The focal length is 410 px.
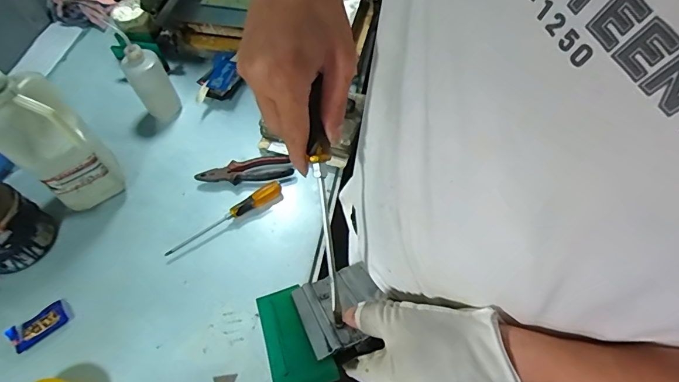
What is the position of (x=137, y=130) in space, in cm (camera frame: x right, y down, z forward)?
(-46.0, -13.8, 92.5)

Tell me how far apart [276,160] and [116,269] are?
35.9 centimetres

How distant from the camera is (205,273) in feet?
2.44

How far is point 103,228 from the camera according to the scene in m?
0.79

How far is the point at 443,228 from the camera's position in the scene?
0.27 m

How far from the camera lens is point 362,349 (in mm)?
334

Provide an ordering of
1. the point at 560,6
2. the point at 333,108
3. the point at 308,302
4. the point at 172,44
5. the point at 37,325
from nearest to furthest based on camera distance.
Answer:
the point at 560,6 < the point at 333,108 < the point at 308,302 < the point at 37,325 < the point at 172,44

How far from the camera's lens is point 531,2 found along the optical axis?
6.24 inches

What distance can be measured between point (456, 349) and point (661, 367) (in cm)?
12.1

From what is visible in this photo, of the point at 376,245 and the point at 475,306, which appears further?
the point at 376,245

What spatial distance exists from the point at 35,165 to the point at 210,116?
0.36 m

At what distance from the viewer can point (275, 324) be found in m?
0.39

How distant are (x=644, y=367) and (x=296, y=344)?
0.25 m

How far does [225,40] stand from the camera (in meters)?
0.97

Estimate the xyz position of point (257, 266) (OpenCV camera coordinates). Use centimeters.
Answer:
(-15.0, 13.9, 74.3)

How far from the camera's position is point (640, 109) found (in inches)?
5.46

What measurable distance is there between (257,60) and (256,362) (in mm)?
537

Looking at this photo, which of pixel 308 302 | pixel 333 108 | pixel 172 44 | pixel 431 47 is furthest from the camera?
pixel 172 44

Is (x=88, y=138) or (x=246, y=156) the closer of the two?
(x=88, y=138)

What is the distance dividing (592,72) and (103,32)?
1.28 m

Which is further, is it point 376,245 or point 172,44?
point 172,44

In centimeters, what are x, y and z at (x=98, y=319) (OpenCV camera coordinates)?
(-41.7, 22.2, 70.2)

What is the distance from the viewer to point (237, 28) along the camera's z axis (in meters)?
0.98
